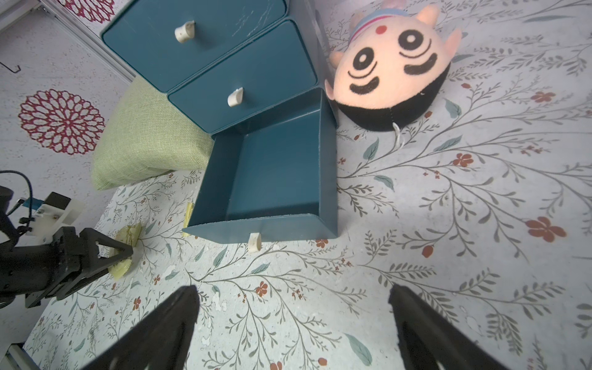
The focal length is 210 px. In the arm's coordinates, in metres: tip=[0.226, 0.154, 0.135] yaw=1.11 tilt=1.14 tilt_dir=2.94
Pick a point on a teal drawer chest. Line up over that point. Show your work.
Teal drawer chest: pixel (233, 57)
Spot straight below the gripper: (364, 318)
Gap right in the picture ~ -0.059 m
Gap up in the picture ~ 0.215 m
Picture right, in the arm's axes = (cos(yaw), sin(yaw)) = (cos(1.11), sin(1.11)) = (0.445, 0.896)
Picture up, in the arm's axes = (-sin(yaw), cos(yaw)) = (-0.896, 0.445)
Move = gap right * picture right + gap up * picture up = -0.059 * (0.445, 0.896) + 0.215 * (-0.896, 0.445) = (-0.219, 0.043) m
Goal = tip + move = (0.226, 0.154) + (-0.219, 0.043) = (0.007, 0.197) m
Distance to move = sqrt((-0.219)**2 + 0.043**2) = 0.223 m
Lined up before the move (within 0.02 m)? 0.223 >= 0.02, so no
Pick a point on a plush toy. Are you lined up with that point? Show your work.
Plush toy: pixel (393, 64)
Spot straight below the gripper: (364, 318)
Gap right in the picture ~ 0.085 m
Gap up in the picture ~ 0.186 m
Picture right, in the arm's axes = (cos(yaw), sin(yaw)) = (cos(1.11), sin(1.11)) = (0.445, 0.896)
Picture up, in the arm's axes = (-sin(yaw), cos(yaw)) = (-0.896, 0.445)
Move = gap right * picture right + gap up * picture up = 0.085 * (0.445, 0.896) + 0.186 * (-0.896, 0.445) = (-0.129, 0.159) m
Goal = tip + move = (0.226, 0.154) + (-0.129, 0.159) = (0.097, 0.313) m
Distance to move = sqrt((-0.129)**2 + 0.159**2) = 0.205 m
Lined up (within 0.02 m)? 0.205 >= 0.02, so no
